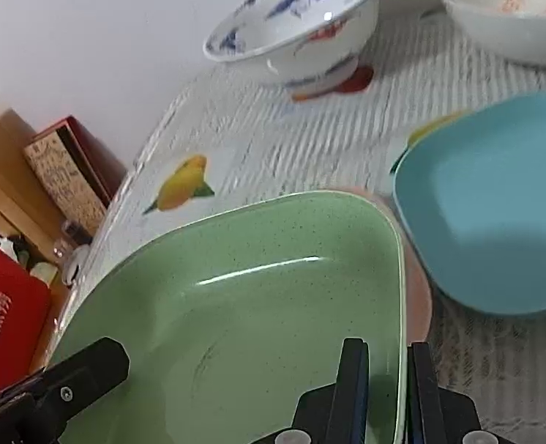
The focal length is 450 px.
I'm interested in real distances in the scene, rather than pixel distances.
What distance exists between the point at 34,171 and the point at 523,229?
2.850 ft

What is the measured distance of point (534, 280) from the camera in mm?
197

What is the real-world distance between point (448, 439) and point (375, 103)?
32.1 cm

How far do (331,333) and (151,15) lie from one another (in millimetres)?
546

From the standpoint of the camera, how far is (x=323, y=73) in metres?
0.37

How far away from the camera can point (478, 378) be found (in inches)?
7.35

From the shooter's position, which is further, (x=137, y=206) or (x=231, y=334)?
(x=137, y=206)

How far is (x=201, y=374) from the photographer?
17.0 cm

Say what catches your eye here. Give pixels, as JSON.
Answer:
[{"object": "crane-pattern bowl", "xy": [297, 27]}]

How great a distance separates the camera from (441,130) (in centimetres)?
26.2

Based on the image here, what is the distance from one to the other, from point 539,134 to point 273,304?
7.81 inches

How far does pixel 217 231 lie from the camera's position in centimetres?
18.8

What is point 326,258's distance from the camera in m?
0.17

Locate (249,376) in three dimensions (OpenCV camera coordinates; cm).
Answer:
(-1.0, 5.5, 15.8)

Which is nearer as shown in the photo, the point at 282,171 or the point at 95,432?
the point at 95,432

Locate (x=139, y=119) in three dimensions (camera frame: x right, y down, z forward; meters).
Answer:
(-0.225, -0.164, 0.708)

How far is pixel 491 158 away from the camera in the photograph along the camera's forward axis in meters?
0.26

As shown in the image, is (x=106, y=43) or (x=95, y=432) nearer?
(x=95, y=432)
